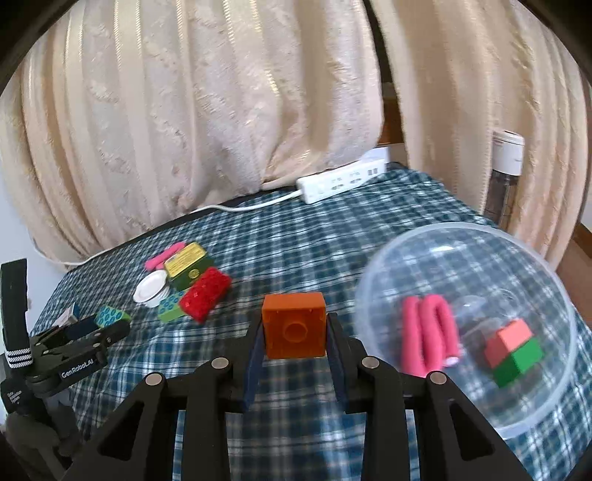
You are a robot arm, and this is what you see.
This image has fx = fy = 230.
Query: Measured from the camera, is the orange brick at (295,335) farther than the pink foam curler at (429,339)? (Y/N)
Result: N
Query: I'm trying to tell which is farther from the camera, the point at (263,329) or the point at (386,198).
Result: the point at (386,198)
Query: Camera distance of the point at (456,355)?
Result: 128 millimeters
Query: distance camera the point at (234,253)
Result: 329 millimeters
Query: Pick the nearer of the point at (417,402) and the point at (134,184).
Result: the point at (417,402)
Query: For this image, determine the depth of the point at (456,132).
Result: 340 millimeters
Query: What distance is there between the pink foam curler at (429,339) and the orange brick at (295,335)?
Result: 108 millimeters
